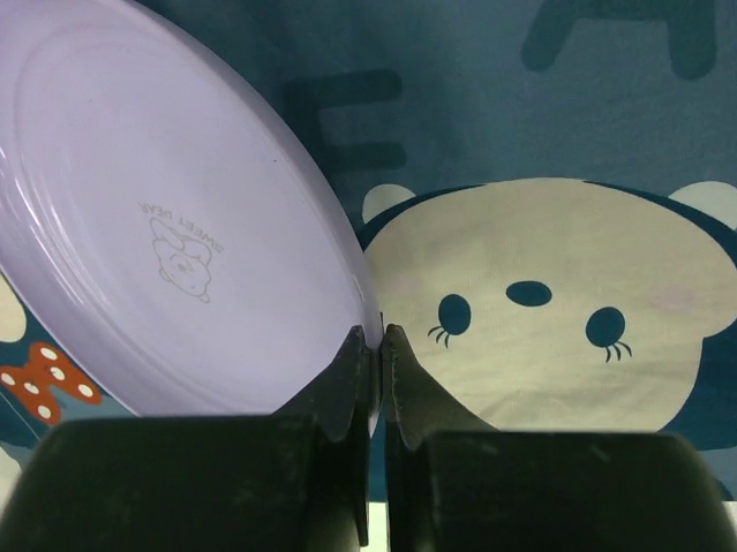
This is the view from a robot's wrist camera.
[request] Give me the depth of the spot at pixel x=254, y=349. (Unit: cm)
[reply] 20.2 cm
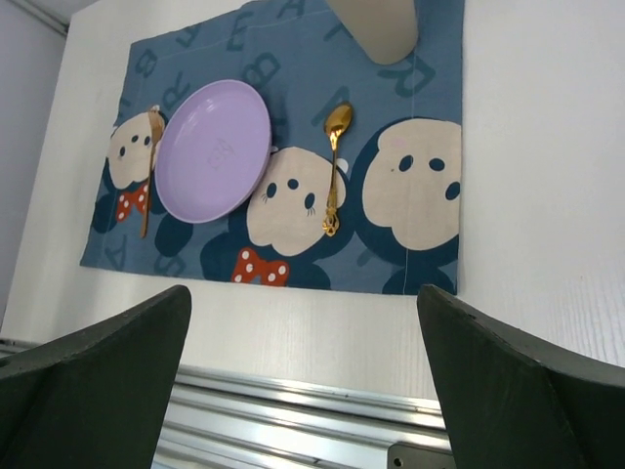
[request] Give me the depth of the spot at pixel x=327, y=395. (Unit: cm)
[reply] 38.8 cm
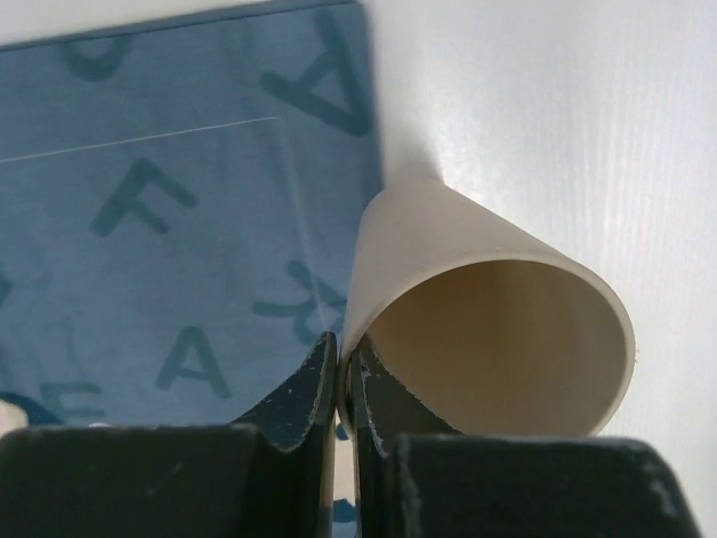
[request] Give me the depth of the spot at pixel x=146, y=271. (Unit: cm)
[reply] 26.9 cm
